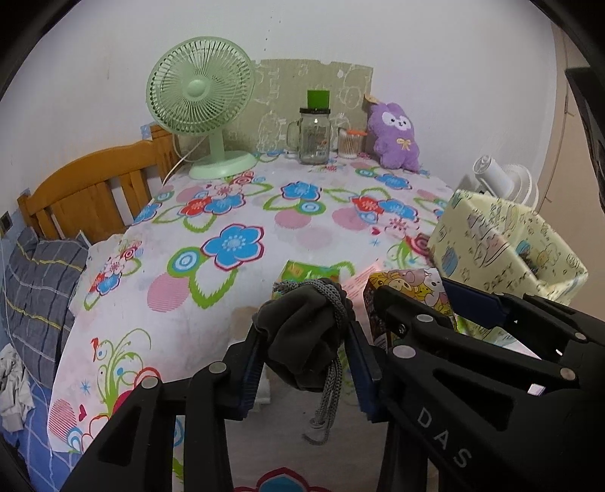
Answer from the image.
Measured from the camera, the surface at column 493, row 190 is 584 millimetres away.
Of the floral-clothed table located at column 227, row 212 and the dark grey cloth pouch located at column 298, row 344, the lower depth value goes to the dark grey cloth pouch.
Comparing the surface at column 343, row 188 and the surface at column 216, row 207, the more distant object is the surface at column 343, row 188.
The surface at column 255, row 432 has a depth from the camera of 133 millimetres.
